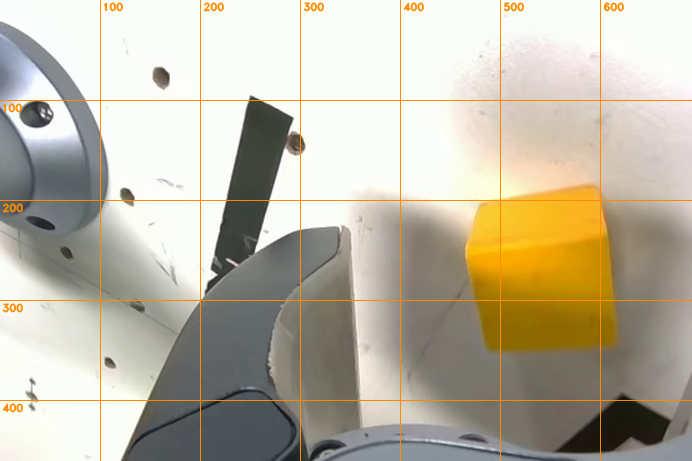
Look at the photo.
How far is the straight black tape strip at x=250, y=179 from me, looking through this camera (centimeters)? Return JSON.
{"answer_cm": 21.3}
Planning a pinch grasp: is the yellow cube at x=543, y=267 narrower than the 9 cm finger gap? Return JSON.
{"answer": true}
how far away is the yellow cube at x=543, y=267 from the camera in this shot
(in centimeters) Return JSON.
{"answer_cm": 14.5}
